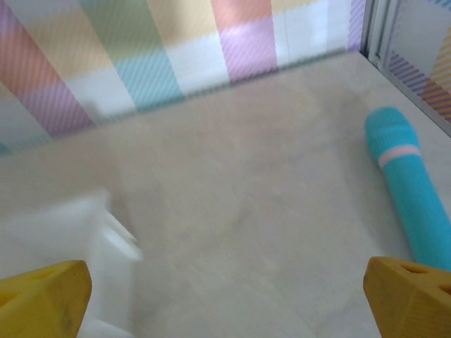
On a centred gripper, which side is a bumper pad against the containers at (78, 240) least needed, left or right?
Right
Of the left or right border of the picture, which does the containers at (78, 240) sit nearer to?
Left
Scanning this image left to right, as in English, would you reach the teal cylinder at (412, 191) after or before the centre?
After
